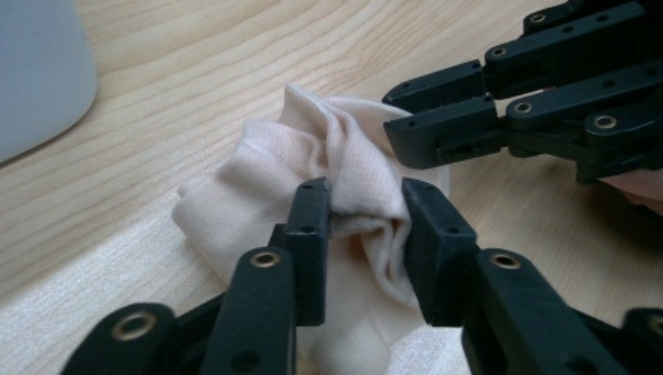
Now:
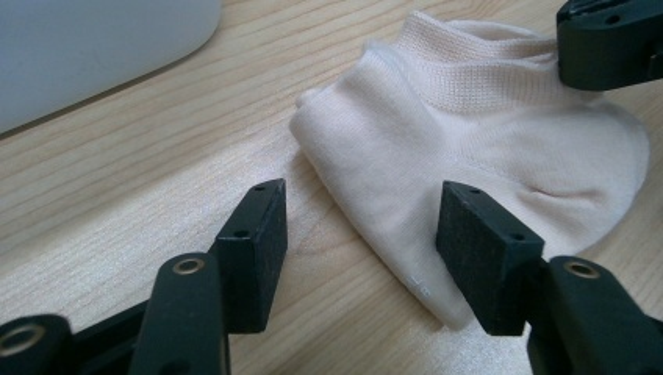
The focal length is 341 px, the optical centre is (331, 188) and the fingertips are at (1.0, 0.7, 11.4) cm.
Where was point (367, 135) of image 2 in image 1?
[251, 219]
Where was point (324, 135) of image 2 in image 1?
[208, 223]
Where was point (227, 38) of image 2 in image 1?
[108, 110]
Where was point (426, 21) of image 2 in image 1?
[307, 98]
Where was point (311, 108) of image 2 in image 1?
[193, 198]
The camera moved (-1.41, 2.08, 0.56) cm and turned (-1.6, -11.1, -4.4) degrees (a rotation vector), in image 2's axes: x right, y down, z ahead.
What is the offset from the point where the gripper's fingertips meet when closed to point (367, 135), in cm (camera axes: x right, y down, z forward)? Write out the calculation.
In image 1: (251, 219)
Lens distortion: small
Without the rotation = (251, 219) rotated by (1.6, 11.1, 4.4) degrees = (317, 205)
Parallax in y = 205 − 135 = 70 px
Pixels from centre = 205 − 188 = 17 px
Depth = (focal length × move down − pixels from centre × move ahead) ÷ parallax = (341 × 2.08 − 17 × 0.56) ÷ 70 = (709.28 − 9.52) ÷ 70 = 699.76 ÷ 70 = 10.0 cm
Right of the camera = (x − centre x) × depth ÷ focal length = (367 − 331) × 10.0 ÷ 341 = 1.1 cm
Down from the camera = (y − centre y) × depth ÷ focal length = (135 − 188) × 10.0 ÷ 341 = -1.6 cm
From the fingertips = (right, down, depth) − fingertips = (1.1, -1.6, 10.0) − (1.0, 0.7, 11.4) = (0.1, -2.3, -1.4) cm
Would closing now pinch that exact spot? no
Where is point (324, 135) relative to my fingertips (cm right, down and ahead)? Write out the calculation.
In image 1: (208, 223)
Lens distortion: small
Without the rotation = (208, 223) rotated by (1.6, 11.1, 4.4) degrees = (277, 205)
Parallax in y = 205 − 135 = 70 px
Pixels from centre = 205 − 188 = 17 px
Depth = (focal length × move down − pixels from centre × move ahead) ÷ parallax = (341 × 2.08 − 17 × 0.56) ÷ 70 = (709.28 − 9.52) ÷ 70 = 699.76 ÷ 70 = 10.0 cm
Right of the camera = (x − centre x) × depth ÷ focal length = (324 − 331) × 10.0 ÷ 341 = -0.2 cm
Down from the camera = (y − centre y) × depth ÷ focal length = (135 − 188) × 10.0 ÷ 341 = -1.6 cm
From the fingertips = (right, down, depth) − fingertips = (-0.2, -1.6, 10.0) − (1.0, 0.7, 11.4) = (-1.2, -2.3, -1.4) cm
Would closing now pinch that exact spot? no
